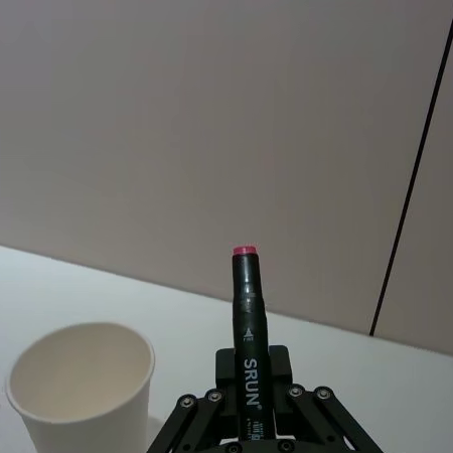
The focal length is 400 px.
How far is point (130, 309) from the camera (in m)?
0.488
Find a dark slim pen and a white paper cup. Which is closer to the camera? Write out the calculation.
Dark slim pen: at (255, 388), depth: about 15.4 cm
White paper cup: at (78, 385), depth: about 28.6 cm
Comparison: 15.4 < 28.6
Answer: dark slim pen
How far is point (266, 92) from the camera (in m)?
0.388
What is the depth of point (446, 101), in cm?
34.2
